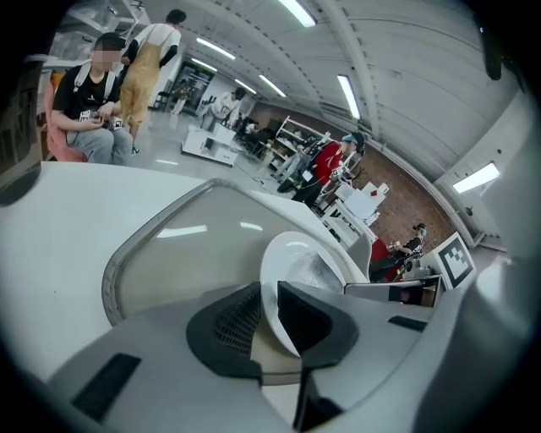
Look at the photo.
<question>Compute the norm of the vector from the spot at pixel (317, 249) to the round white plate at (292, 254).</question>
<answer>4.5 cm</answer>
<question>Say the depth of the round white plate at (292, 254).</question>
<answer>14.9 cm</answer>
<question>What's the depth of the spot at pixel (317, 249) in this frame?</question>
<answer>17.0 cm</answer>
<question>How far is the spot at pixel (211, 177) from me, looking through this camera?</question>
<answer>173.2 cm</answer>
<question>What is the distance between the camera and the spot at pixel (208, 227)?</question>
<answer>14.0 cm</answer>
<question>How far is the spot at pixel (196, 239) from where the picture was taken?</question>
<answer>12.0 cm</answer>
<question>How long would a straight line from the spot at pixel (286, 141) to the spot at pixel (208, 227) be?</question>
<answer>479.7 cm</answer>
